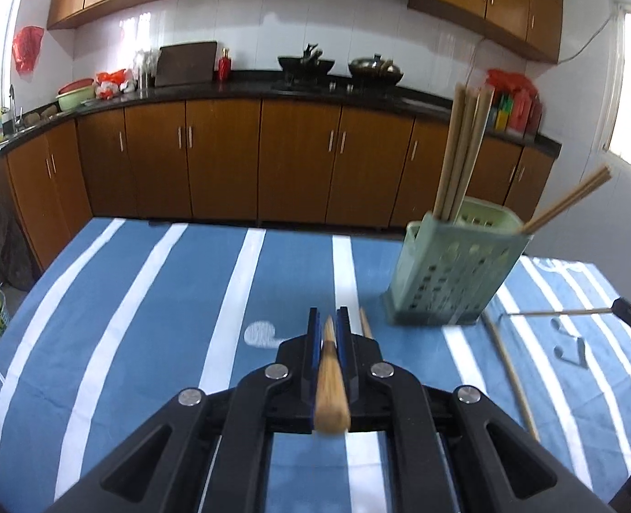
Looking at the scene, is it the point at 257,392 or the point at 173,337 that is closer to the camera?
the point at 257,392

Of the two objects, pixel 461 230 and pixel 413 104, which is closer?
pixel 461 230

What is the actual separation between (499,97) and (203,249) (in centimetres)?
217.6

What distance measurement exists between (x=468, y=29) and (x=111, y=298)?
2.35 meters

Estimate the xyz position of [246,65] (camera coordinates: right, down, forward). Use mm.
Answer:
(-460, -1219, 1456)

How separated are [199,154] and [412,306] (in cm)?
132.6

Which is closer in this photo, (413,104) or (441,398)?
(441,398)

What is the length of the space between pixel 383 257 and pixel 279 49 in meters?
1.68

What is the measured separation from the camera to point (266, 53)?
55.91 inches

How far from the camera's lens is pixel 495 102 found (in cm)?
150.1

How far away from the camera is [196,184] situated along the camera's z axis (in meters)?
1.37

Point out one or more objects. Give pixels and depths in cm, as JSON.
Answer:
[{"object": "blue striped tablecloth", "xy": [156, 316], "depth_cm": 27.8}, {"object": "wooden chopstick", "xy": [330, 389], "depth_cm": 7.4}, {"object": "green perforated holder", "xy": [452, 270], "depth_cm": 26.1}]

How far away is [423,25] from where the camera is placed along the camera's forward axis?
1.31 meters

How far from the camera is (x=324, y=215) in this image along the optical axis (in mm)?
1556

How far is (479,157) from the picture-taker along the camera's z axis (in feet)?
4.43

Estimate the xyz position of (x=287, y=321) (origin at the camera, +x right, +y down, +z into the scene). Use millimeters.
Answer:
(-31, 71, 302)

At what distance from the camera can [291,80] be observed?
133.1 centimetres

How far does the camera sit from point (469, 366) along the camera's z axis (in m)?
0.27
